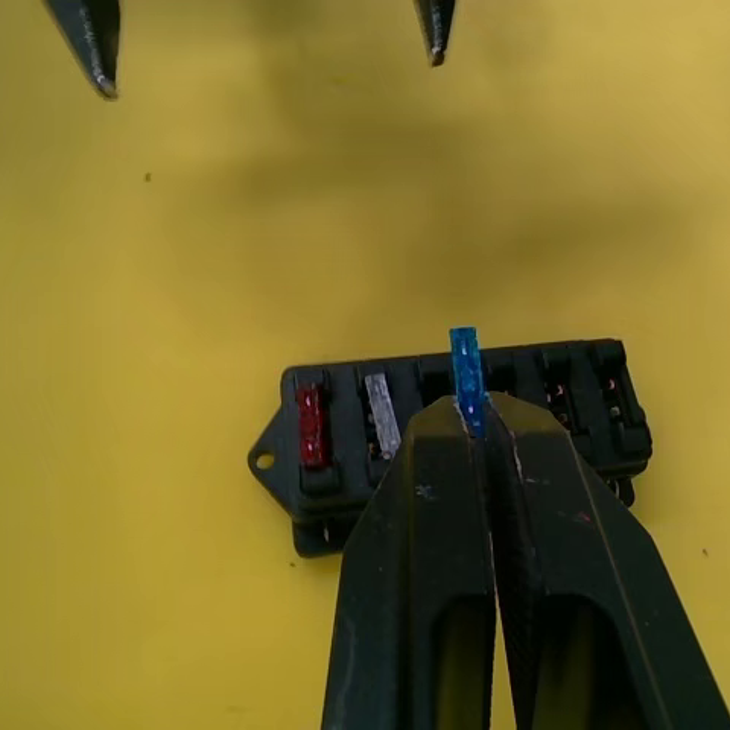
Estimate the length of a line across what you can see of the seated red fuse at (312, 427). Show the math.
Real size ≈ 2.0 cm
Edges: (309, 386), (315, 467)
Size in pixels = √((315 - 309)² + (467 - 386)²) = 81 px
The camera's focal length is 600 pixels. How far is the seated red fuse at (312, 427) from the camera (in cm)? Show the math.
Distance from the camera = focal length · real size / size in pixels = 600 · 2.0 / 81 = 14.8 cm
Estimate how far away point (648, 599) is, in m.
0.060
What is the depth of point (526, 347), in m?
0.158
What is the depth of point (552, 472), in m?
0.070
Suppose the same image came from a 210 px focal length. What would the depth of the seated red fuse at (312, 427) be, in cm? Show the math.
Distance from the camera = focal length · real size / size in pixels = 210 · 2.0 / 81 = 5.2 cm
